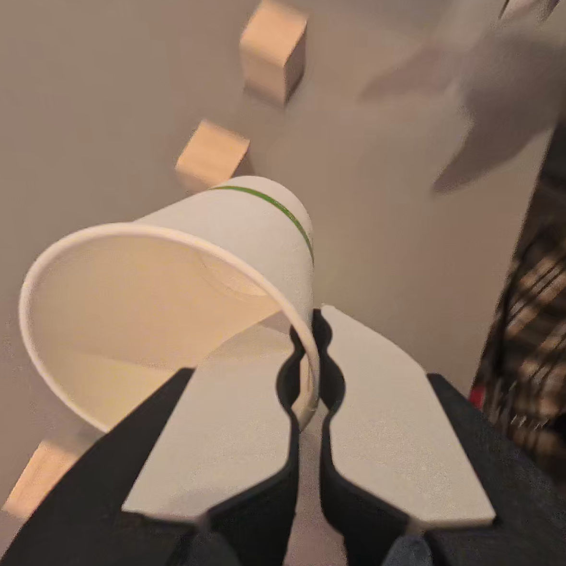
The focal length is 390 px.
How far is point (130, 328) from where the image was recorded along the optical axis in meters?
0.141

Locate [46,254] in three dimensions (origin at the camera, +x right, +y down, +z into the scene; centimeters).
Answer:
(-5.8, -0.6, 10.4)

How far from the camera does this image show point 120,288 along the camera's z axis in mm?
134

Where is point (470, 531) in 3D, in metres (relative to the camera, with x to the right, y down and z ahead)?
(0.030, 0.040, 0.054)

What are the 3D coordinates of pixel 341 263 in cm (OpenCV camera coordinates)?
(4.9, -1.3, 31.4)

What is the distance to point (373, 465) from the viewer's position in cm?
6.6

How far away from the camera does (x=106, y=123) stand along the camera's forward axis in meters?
0.353

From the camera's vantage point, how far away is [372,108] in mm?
356

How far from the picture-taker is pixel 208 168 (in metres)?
0.296

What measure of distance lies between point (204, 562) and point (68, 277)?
0.303 ft

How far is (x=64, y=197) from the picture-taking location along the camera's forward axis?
334mm

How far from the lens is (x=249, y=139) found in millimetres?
348

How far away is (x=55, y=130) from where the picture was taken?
1.156ft
